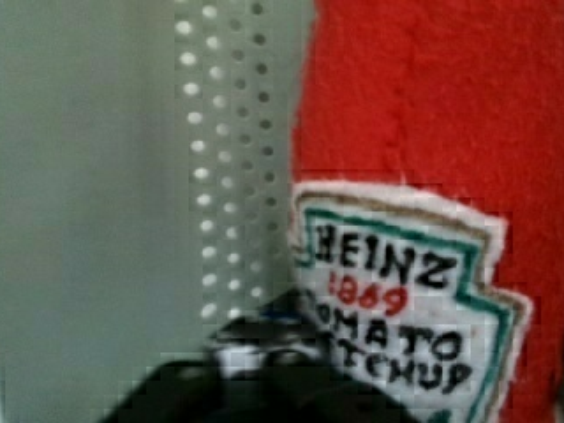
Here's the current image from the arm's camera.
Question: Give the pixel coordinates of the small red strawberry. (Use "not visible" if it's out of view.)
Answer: not visible

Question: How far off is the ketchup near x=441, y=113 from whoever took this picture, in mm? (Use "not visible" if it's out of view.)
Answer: 111 mm.

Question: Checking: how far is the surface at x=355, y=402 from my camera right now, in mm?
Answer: 86 mm.

